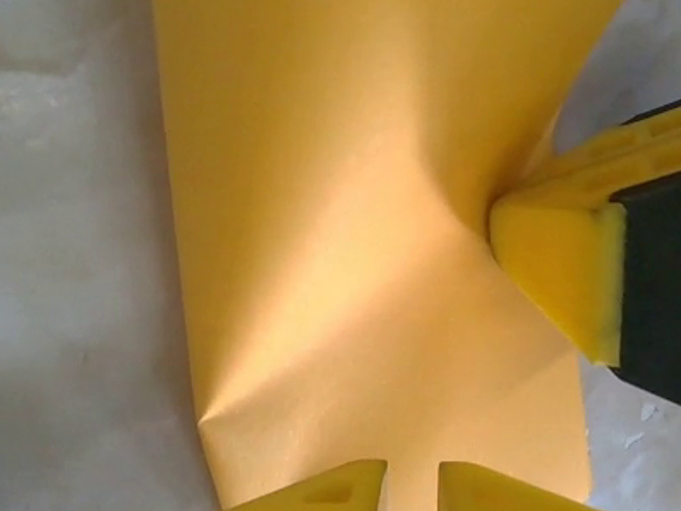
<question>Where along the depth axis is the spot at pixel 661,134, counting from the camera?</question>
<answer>About 12.9 cm.</answer>
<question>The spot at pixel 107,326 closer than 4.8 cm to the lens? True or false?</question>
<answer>False.</answer>
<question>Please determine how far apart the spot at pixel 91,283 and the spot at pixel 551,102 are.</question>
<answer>About 10.0 cm.</answer>
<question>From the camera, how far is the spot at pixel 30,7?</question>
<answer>About 9.0 cm.</answer>
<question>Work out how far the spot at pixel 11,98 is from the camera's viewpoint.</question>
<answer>About 9.1 cm.</answer>
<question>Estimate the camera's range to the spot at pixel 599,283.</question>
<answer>About 11.3 cm.</answer>
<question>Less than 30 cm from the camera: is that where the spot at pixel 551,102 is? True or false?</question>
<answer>True.</answer>
